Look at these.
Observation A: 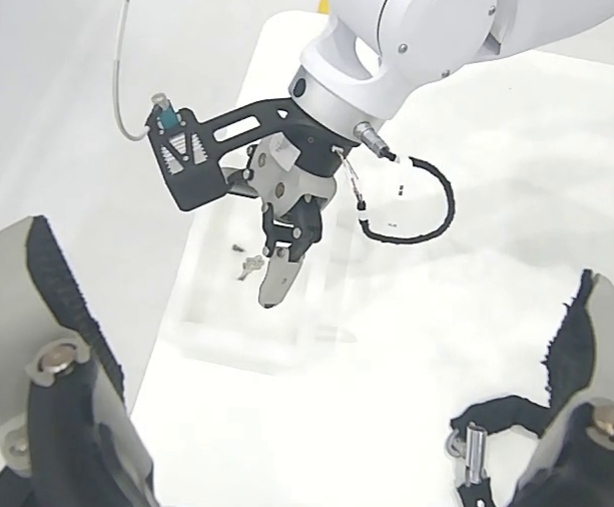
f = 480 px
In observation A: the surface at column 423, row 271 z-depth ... 572 mm
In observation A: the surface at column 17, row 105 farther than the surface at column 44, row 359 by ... 1371 mm
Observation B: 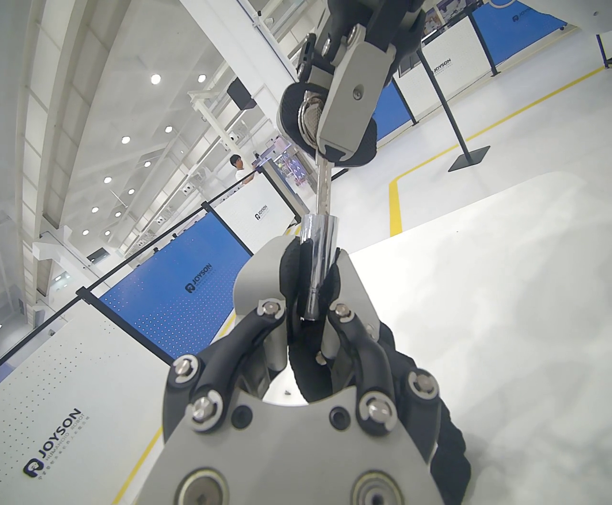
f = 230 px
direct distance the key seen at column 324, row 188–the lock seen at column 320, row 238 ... 27 mm
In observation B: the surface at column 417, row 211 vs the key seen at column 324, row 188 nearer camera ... The key seen at column 324, row 188
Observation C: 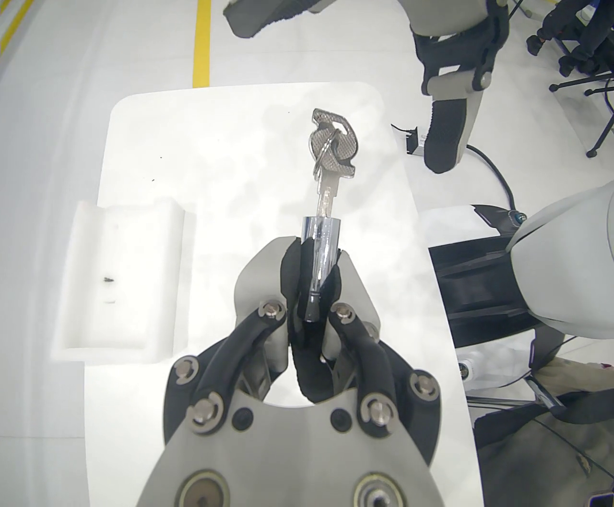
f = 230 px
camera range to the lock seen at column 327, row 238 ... 110 mm
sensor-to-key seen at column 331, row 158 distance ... 111 mm
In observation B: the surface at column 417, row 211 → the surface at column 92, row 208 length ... 7912 mm
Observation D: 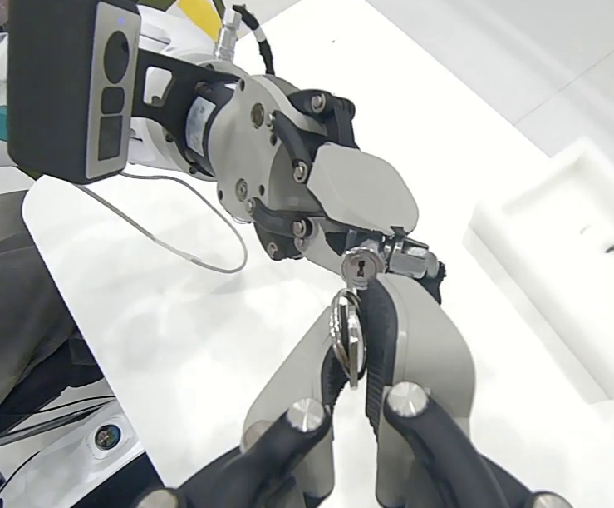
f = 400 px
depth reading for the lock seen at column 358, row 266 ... 165 mm
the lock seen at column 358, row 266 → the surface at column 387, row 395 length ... 89 mm
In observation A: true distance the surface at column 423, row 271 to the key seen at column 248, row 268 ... 206 mm
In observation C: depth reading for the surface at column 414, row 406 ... 63 mm
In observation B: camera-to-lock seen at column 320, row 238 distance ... 108 mm
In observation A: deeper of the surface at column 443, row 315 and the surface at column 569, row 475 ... The surface at column 443, row 315
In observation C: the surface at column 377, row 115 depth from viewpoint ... 493 mm
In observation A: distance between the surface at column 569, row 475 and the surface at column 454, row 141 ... 621 mm
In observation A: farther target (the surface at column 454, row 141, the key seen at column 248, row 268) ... The surface at column 454, row 141
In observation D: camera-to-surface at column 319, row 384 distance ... 93 mm
